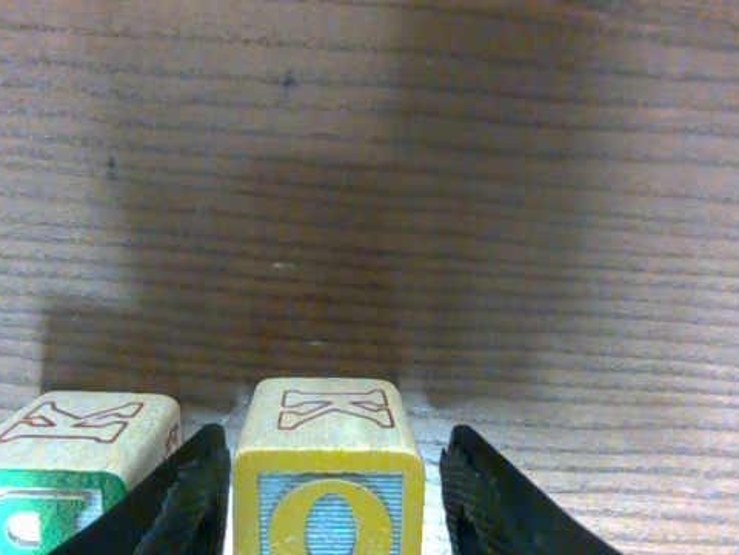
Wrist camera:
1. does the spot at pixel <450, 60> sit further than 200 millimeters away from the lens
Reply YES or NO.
NO.
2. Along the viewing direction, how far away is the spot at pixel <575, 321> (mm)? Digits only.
106
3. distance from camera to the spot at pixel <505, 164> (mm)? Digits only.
99
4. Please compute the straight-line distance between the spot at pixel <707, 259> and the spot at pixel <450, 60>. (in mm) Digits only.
66
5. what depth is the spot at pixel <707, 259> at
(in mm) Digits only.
106
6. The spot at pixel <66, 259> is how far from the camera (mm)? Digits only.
94
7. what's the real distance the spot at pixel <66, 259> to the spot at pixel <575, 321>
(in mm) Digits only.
103
